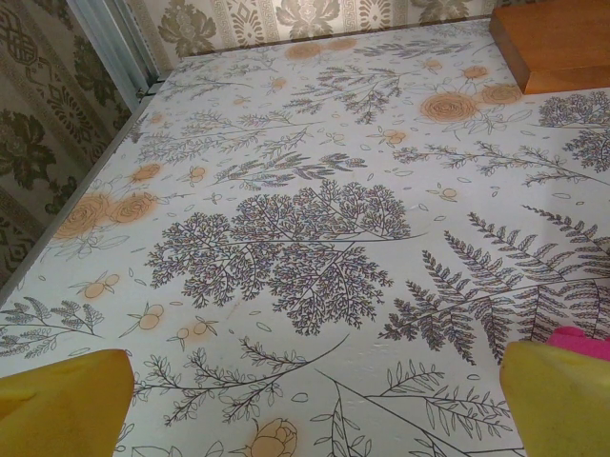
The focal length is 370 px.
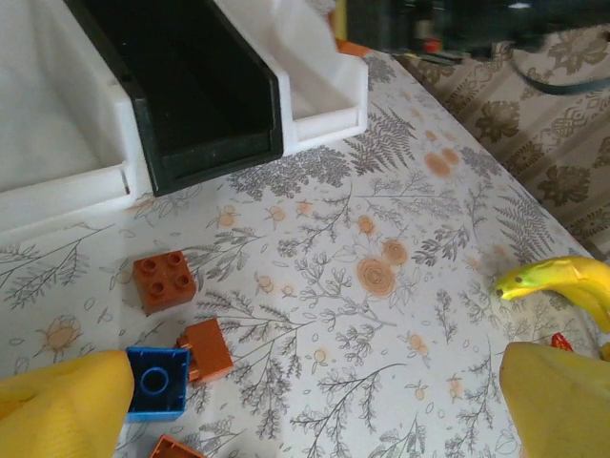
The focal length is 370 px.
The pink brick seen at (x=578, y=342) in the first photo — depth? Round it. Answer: 12cm
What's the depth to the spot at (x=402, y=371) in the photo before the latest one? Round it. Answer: 16cm
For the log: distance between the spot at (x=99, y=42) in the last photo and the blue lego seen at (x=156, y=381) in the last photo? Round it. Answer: 22cm
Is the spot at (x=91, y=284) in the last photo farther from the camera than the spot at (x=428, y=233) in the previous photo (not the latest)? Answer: Yes
